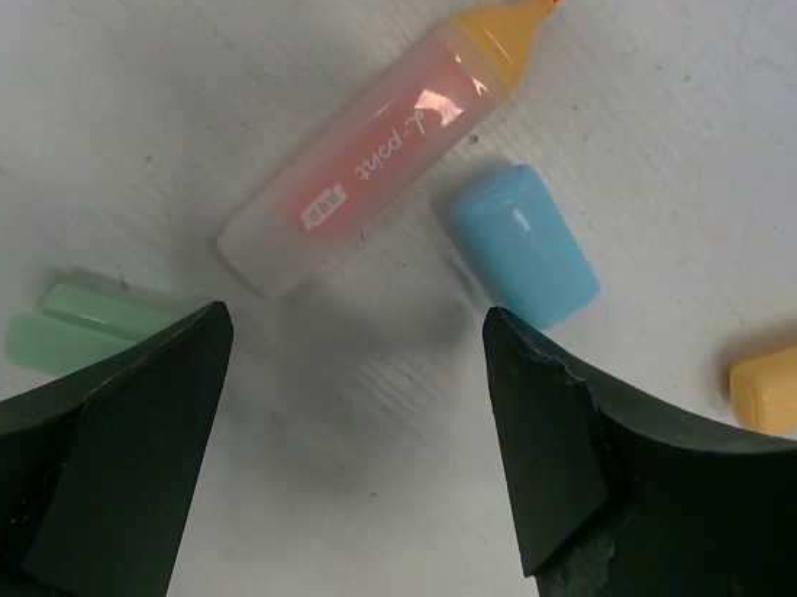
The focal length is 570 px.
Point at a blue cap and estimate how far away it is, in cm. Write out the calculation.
Position in the image: (519, 248)
Opposite edges: (482, 180), (560, 319)
Size in pixels = √((560 - 482)² + (319 - 180)²) = 159 px
Actual size ≈ 4.1 cm
Distance = focal length × actual size / size in pixels = 570 × 4.1 / 159 = 14.7 cm
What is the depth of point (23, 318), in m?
0.15
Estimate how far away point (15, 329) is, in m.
0.15
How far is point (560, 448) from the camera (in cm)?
9.1
